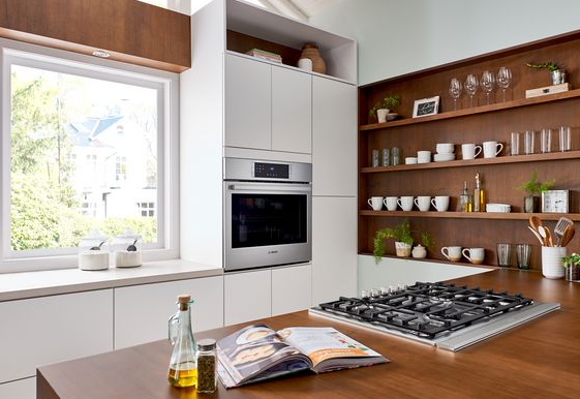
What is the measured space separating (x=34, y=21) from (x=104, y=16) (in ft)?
1.24

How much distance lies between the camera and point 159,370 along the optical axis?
1046 millimetres

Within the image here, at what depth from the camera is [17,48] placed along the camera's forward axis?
2531 millimetres

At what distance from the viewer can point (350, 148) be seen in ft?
11.6

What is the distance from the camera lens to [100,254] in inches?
102

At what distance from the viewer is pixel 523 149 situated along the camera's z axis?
2.78 m

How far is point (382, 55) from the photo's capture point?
3.37 m

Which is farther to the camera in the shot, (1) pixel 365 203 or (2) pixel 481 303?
(1) pixel 365 203

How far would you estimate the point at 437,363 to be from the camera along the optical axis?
1086 mm

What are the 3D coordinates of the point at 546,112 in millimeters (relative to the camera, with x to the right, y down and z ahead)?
(1473, -502, 2703)

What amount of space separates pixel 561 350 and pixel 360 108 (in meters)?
2.67

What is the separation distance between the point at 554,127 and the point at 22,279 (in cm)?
295

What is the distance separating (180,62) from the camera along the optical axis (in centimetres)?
301

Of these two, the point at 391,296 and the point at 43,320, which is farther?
the point at 43,320

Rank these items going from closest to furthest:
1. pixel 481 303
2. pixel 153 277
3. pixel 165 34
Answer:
1. pixel 481 303
2. pixel 153 277
3. pixel 165 34

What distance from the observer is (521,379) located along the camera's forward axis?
3.23ft

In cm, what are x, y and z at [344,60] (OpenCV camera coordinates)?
(42, -107, 359)

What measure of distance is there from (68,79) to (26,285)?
1.33 metres

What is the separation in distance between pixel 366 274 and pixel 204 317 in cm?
136

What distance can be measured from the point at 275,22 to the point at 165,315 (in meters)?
2.01

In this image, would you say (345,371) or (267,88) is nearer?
(345,371)

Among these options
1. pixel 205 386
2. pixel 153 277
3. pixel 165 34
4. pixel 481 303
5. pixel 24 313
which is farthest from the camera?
pixel 165 34

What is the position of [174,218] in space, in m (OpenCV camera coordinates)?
(-0.78, 0.13, 3.17)
